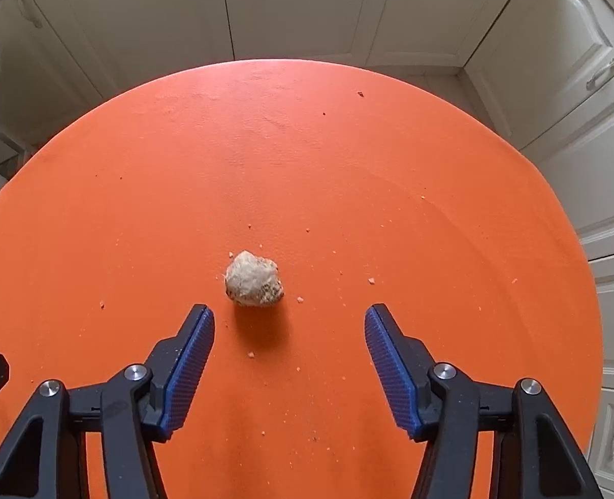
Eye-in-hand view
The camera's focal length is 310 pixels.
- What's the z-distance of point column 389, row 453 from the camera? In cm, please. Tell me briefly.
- Point column 389, row 453 sits about 13.7 cm away.
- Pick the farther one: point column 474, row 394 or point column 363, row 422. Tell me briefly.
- Probably point column 363, row 422.
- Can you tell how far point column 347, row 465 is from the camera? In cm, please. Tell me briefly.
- 13.5 cm or so.
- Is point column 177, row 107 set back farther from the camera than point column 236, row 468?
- yes
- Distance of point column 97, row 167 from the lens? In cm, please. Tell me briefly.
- I'd say 15.0 cm.
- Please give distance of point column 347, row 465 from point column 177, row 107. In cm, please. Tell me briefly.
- Just about 22.2 cm.
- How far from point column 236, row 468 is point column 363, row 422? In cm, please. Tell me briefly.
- That's roughly 6.9 cm.
